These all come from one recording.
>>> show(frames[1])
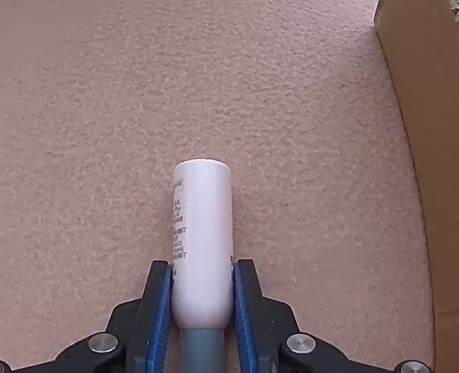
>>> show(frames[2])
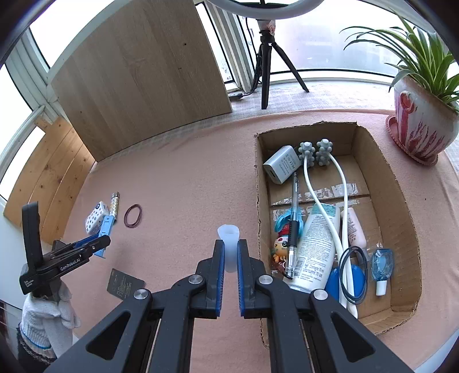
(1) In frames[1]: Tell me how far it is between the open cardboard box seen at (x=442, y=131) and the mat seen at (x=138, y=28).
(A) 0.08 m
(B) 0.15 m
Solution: B
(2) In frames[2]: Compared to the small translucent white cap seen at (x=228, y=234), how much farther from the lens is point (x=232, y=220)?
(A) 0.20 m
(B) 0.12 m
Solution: B
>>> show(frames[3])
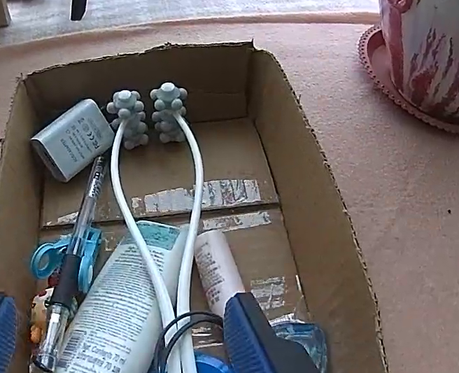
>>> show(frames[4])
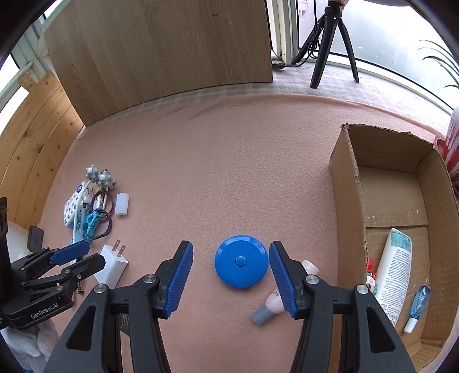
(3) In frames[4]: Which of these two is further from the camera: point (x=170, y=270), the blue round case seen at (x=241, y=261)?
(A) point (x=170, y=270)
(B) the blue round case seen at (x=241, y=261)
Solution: B
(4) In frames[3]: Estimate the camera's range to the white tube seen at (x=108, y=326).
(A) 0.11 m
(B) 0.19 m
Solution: B
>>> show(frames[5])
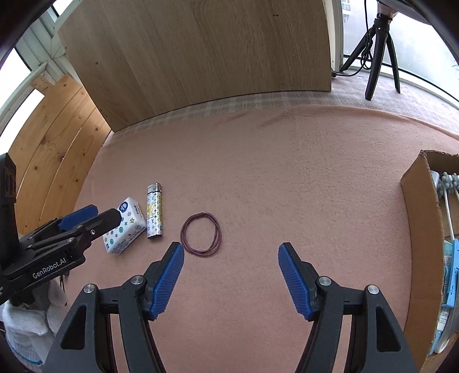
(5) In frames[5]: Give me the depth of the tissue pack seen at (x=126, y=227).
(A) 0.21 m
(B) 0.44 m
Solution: A
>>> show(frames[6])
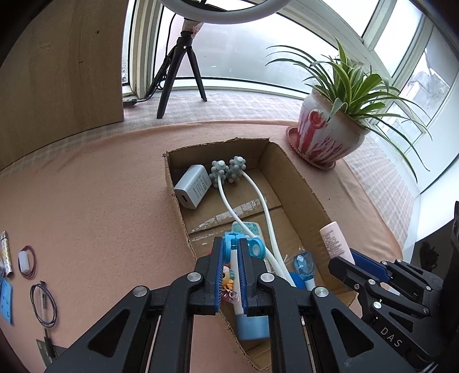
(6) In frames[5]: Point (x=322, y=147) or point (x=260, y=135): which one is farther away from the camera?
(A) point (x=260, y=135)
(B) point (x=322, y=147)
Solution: A
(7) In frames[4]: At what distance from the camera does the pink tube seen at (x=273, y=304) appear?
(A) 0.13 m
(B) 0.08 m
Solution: A
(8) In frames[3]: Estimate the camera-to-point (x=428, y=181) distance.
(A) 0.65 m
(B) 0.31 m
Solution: B
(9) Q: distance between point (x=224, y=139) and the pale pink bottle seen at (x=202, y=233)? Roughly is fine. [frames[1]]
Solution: 0.05 m
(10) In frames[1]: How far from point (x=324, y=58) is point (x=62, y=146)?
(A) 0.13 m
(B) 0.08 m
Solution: A
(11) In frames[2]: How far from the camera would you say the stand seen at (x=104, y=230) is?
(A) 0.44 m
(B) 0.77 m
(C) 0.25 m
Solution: C
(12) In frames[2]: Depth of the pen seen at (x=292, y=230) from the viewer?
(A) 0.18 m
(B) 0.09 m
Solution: A
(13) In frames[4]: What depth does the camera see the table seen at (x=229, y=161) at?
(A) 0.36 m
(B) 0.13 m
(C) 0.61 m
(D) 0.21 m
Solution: D
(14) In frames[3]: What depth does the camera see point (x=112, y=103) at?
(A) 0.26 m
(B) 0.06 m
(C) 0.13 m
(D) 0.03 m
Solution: A
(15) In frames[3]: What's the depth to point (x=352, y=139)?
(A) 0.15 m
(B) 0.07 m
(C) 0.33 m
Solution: C
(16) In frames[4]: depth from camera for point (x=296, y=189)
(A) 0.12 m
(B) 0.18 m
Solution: B
